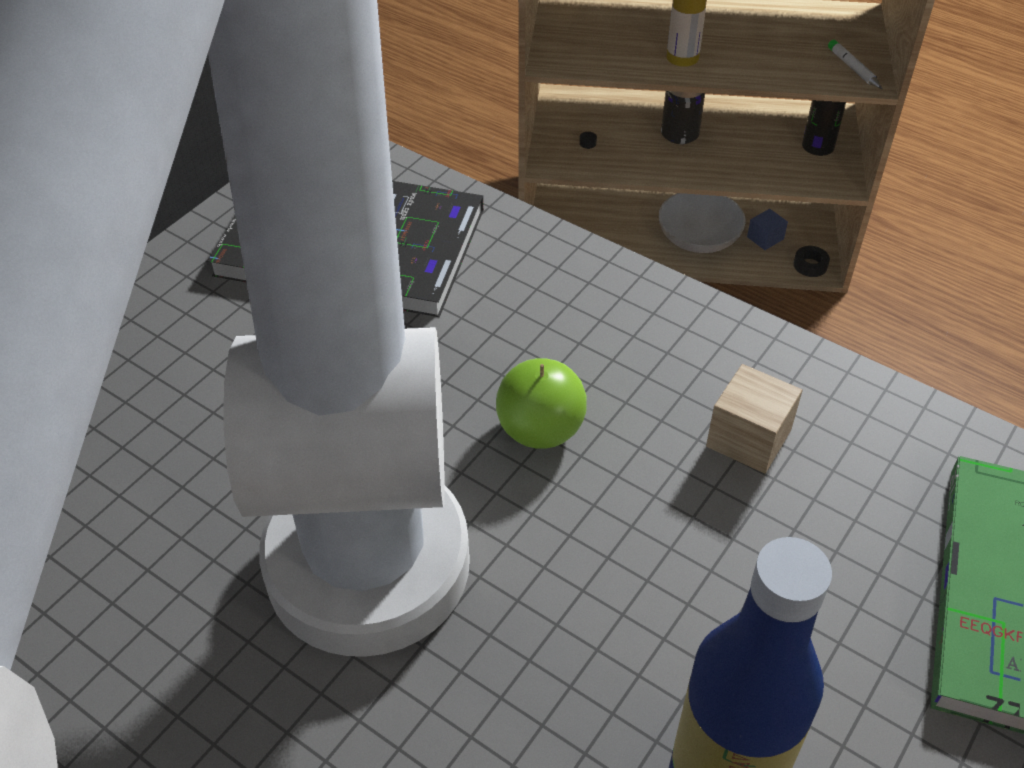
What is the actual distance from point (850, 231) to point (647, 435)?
119.2 centimetres

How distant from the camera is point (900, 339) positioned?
1.832m

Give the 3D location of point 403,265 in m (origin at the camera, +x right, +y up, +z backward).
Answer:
(-0.084, 0.092, -0.896)

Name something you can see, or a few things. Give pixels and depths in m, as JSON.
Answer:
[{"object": "bottle", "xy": [759, 668], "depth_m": 0.499}]

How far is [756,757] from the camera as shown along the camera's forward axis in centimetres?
53.4

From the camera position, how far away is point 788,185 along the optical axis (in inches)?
70.16

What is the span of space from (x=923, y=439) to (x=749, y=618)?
37.1 cm

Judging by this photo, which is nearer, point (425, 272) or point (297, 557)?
point (297, 557)

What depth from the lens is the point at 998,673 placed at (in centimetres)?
66.6

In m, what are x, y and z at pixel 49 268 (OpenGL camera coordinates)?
(-0.123, 0.031, -0.305)

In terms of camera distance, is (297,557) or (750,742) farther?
(297,557)

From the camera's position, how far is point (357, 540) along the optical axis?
0.645 metres

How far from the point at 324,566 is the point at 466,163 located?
5.068 ft

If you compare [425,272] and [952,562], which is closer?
[952,562]

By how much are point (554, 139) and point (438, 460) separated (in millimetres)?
1355

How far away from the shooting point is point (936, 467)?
78.6 centimetres

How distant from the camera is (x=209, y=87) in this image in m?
0.920

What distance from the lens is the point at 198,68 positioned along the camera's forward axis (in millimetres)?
364
